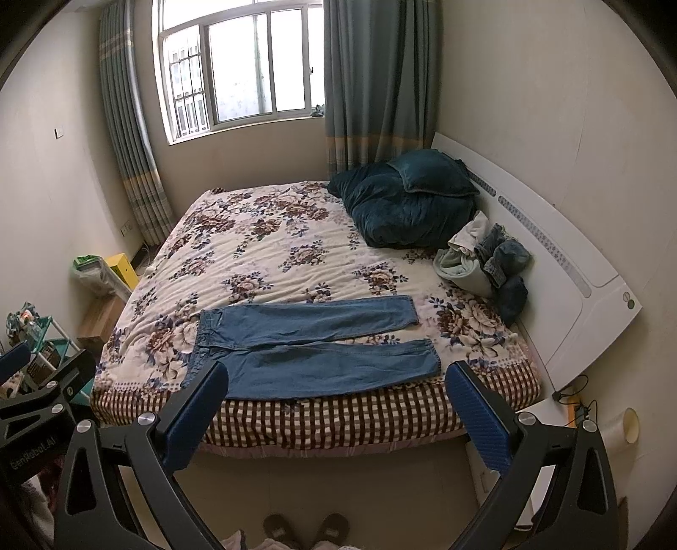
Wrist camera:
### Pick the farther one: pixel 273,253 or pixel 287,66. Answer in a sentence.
It's pixel 287,66.

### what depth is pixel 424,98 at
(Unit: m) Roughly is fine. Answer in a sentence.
Its depth is about 1.46 metres.

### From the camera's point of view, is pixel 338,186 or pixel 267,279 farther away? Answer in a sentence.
Pixel 338,186 is more distant.

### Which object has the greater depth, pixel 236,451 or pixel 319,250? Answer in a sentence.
I'd go with pixel 319,250.

